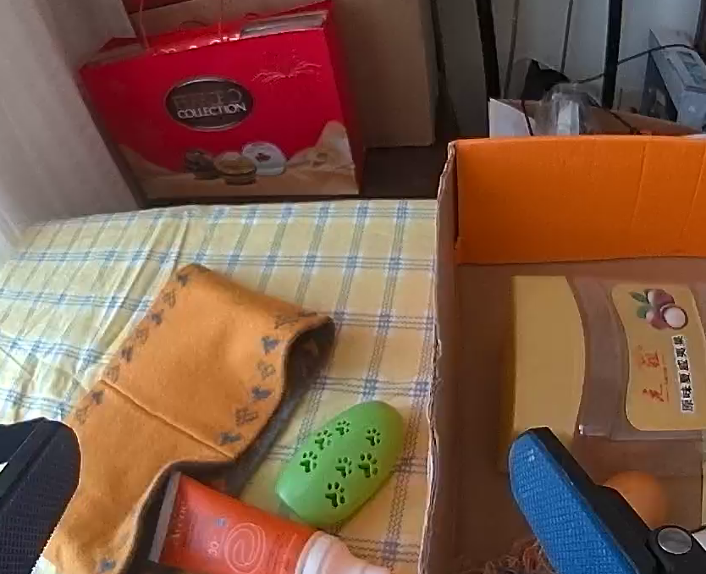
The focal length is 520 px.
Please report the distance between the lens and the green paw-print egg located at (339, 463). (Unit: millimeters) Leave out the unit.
241
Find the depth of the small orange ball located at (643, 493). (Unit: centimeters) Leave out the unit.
19.5
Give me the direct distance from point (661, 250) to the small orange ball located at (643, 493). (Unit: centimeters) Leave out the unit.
17.8
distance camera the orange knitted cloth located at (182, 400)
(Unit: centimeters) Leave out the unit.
29.3
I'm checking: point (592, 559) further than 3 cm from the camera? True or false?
true
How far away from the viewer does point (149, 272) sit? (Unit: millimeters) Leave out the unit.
378
